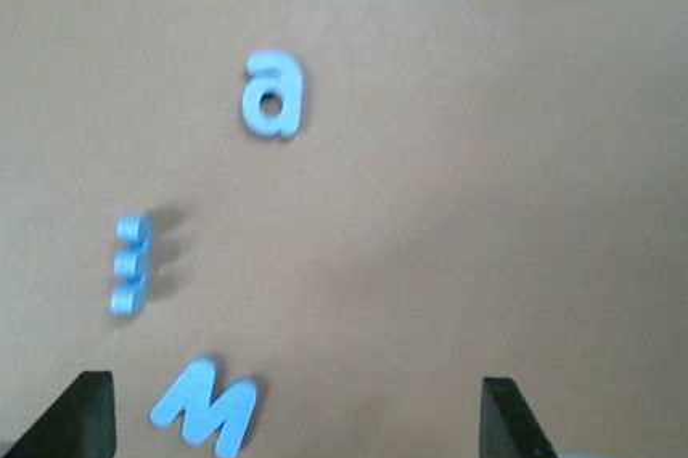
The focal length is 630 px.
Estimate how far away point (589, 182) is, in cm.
27.2
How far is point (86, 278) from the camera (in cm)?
25.4
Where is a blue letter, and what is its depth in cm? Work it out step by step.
Location: (188, 397)
Edge pixels: (170, 386), (249, 427)
Apparent size = sqrt((249 - 170)**2 + (427 - 386)**2) = 89 px
Actual size ~ 3.6 cm
Depth = focal length * actual size / apparent size = 630 * 3.6 / 89 = 25.5 cm
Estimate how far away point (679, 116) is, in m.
0.276
